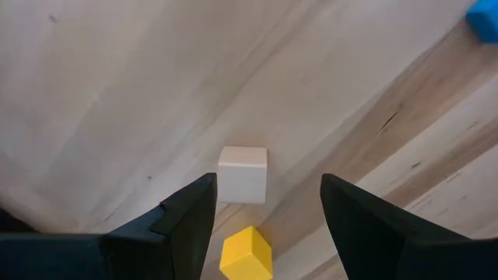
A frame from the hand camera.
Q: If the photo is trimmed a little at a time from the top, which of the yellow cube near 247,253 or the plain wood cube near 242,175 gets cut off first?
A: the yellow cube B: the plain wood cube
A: B: the plain wood cube
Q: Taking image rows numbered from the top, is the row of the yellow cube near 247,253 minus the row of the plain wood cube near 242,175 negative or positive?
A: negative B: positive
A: B: positive
